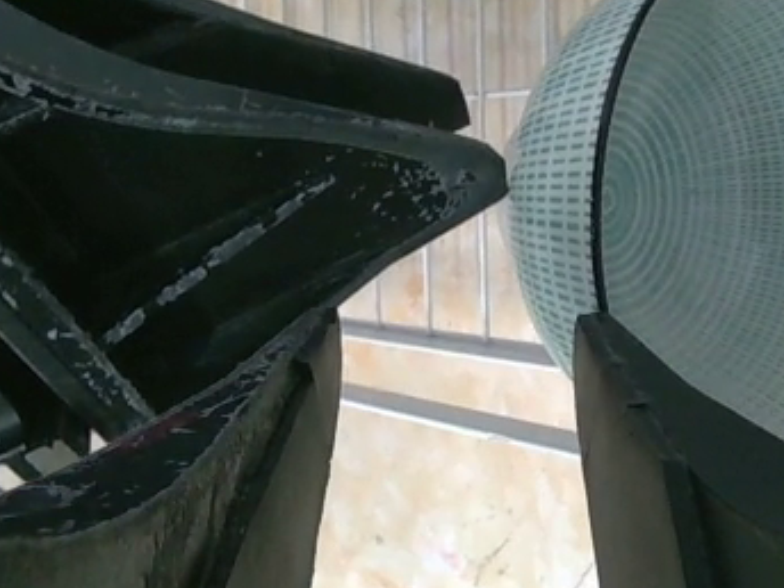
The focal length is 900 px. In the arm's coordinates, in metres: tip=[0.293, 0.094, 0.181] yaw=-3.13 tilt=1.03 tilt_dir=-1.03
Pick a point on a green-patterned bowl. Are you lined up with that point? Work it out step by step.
Green-patterned bowl: pixel (687, 201)
Where the gripper would land, going straight down: (678, 274)
Error right in the picture ~ -0.002 m
Error up in the picture ~ 0.017 m
Picture right, in the arm's axes = (cos(yaw), sin(yaw)) = (cos(-3.13), sin(-3.13)) = (-1.000, -0.012)
Picture up, in the arm's axes = (-sin(yaw), cos(yaw)) = (0.012, -1.000)
Move = error right * picture right + error up * picture up = -0.002 * (-1.000, -0.012) + 0.017 * (0.012, -1.000) = (0.002, -0.017) m
Target = tip + move = (0.293, 0.094) + (0.002, -0.017) = (0.295, 0.077) m
Distance to move = sqrt(0.002**2 + (-0.017)**2) = 0.017 m
Lined up (within 0.02 m)? 0.017 < 0.02, so yes
